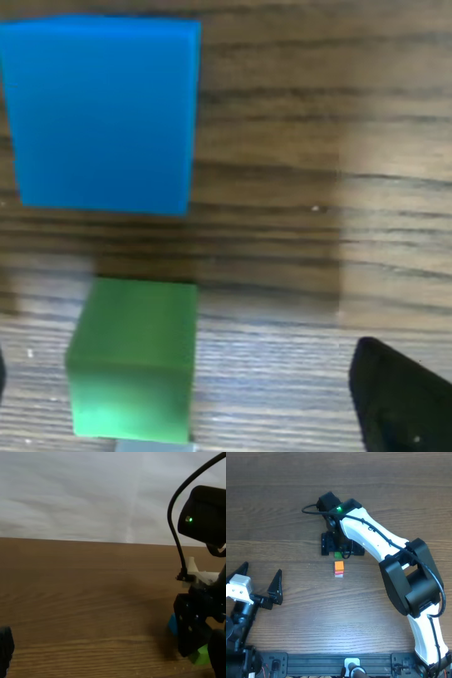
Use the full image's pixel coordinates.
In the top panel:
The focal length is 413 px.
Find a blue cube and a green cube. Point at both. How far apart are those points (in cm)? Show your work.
Blue cube: at (101, 114), depth ≈ 5.9 cm
Green cube: at (134, 358), depth ≈ 8.3 cm
Gap across the image ≈ 4.3 cm
Depth gap = 8.3 - 5.9 = 2.4 cm
Straight-line distance = sqrt(gap across the image^2 + depth gap^2) = sqrt(4.3^2 + 2.4^2) = 4.9 cm
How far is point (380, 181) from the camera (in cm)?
8.8
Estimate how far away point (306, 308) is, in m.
0.105
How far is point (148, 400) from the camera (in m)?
0.087
